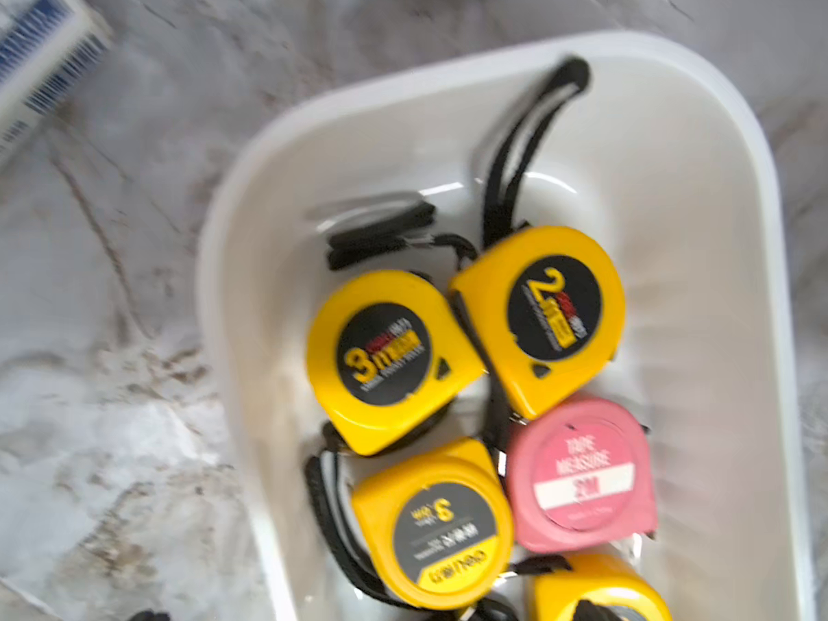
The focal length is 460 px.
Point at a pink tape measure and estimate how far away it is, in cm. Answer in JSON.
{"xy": [580, 458], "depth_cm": 18.3}
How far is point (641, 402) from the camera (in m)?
0.201
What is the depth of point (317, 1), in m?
0.173
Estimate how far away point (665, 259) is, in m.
0.179
